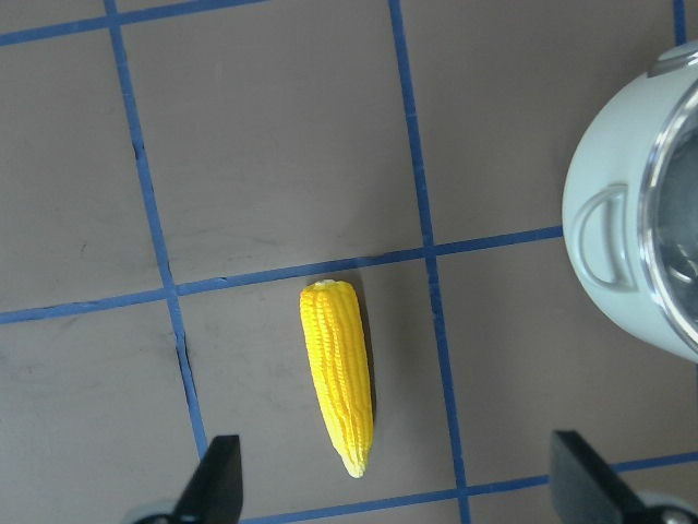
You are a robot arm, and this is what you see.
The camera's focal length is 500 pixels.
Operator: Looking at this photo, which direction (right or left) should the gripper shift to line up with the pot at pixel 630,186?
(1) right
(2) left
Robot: 1
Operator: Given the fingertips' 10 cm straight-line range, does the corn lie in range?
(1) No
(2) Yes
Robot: 1
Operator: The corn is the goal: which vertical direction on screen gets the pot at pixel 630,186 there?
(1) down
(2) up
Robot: 1
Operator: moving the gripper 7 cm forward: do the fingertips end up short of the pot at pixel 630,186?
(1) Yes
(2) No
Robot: 1
